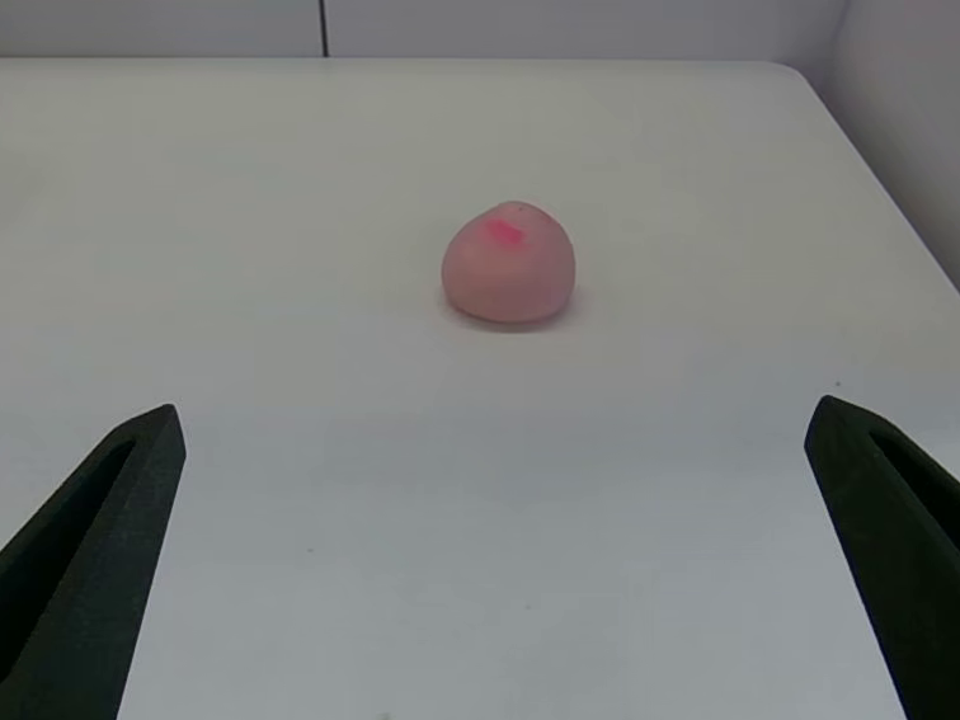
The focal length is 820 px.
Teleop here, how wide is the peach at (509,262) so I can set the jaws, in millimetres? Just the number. 62
